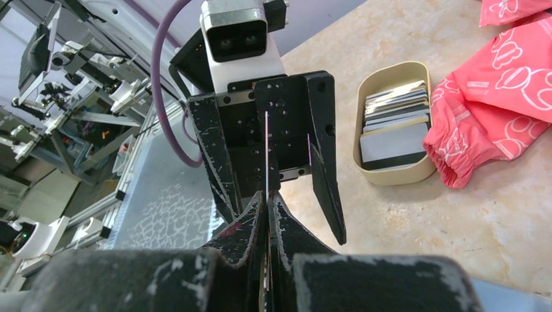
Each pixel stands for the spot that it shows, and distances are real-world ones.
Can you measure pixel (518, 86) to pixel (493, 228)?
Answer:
Approx. 14.3 centimeters.
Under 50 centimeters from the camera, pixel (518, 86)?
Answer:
Yes.
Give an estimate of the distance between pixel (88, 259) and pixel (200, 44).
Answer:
Approx. 26.0 centimeters.
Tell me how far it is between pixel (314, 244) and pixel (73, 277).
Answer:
Approx. 6.0 centimeters.
